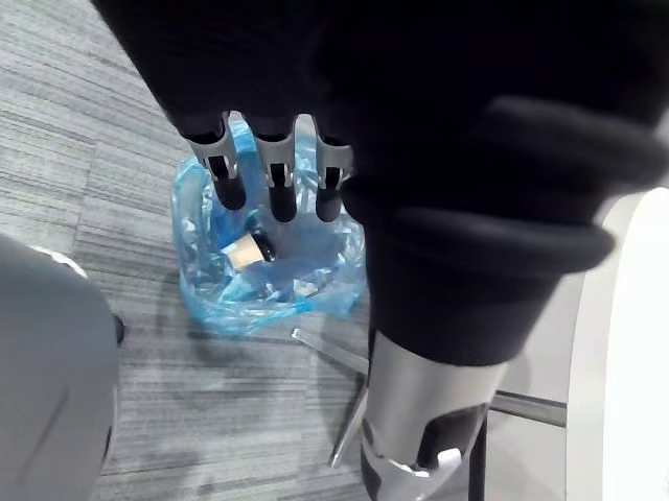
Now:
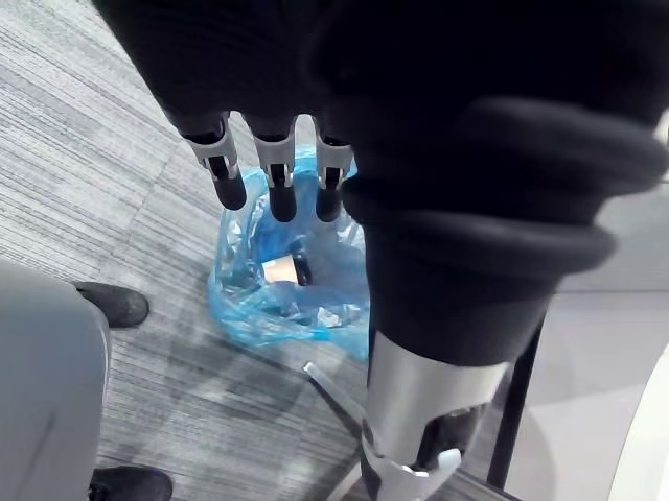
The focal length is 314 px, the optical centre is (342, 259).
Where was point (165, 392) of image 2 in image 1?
[168, 397]
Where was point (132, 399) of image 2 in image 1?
[137, 413]
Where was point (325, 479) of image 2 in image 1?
[336, 422]
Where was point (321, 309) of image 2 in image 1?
[295, 281]
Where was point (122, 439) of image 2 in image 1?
[141, 451]
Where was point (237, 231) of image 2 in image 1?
[191, 227]
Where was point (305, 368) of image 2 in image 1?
[293, 335]
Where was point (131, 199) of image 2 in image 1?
[62, 222]
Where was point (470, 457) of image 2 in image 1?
hidden
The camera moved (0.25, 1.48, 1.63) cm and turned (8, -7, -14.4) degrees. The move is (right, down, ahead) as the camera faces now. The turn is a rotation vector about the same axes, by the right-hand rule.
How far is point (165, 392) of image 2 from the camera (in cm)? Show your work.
Same point in image 1: (168, 397)
Lens distortion: small
With the camera's turn undone = (168, 397) rotated by (-8, 7, 14.4) degrees = (173, 397)
Disparity in x = 173 - 165 = 8 px, too small to triangulate
Depth by eye: about 52.4 cm
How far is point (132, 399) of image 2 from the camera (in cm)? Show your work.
Same point in image 1: (137, 413)
Lens distortion: small
With the camera's turn undone = (137, 413) rotated by (-8, 7, 14.4) degrees = (140, 404)
Disparity in x = 140 - 132 = 8 px, too small to triangulate
Depth by eye: about 50.1 cm
